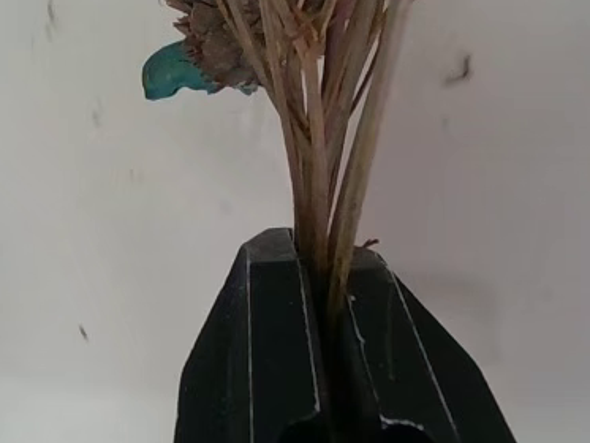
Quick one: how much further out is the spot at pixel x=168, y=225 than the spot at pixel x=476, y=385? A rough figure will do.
7 cm

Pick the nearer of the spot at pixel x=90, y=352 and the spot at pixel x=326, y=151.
The spot at pixel x=326, y=151

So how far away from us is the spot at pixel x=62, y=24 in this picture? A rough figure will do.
14 cm

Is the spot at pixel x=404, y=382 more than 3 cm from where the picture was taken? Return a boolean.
True

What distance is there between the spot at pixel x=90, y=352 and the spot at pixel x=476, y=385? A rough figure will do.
10 cm

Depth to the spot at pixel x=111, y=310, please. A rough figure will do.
14 cm

